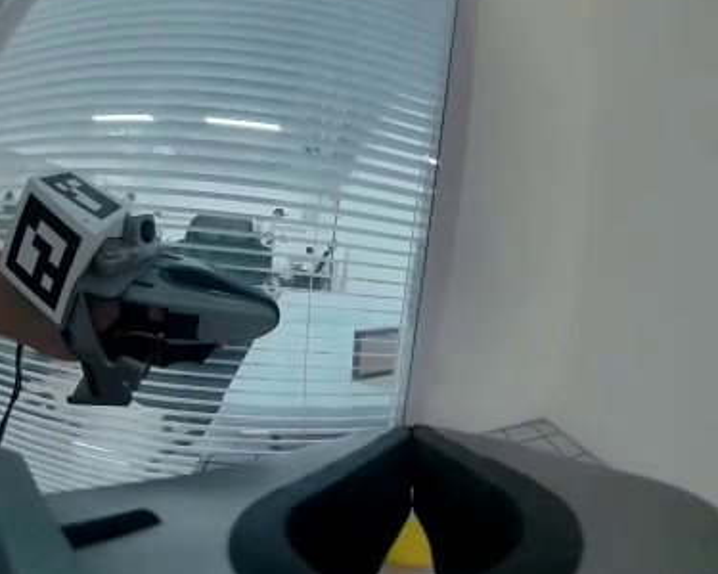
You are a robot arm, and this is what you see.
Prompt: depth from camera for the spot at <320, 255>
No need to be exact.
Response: 41cm

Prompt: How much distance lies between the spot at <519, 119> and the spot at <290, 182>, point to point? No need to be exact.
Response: 36cm

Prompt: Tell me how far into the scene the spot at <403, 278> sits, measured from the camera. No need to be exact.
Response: 43cm

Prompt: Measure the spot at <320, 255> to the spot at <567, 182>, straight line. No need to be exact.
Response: 43cm

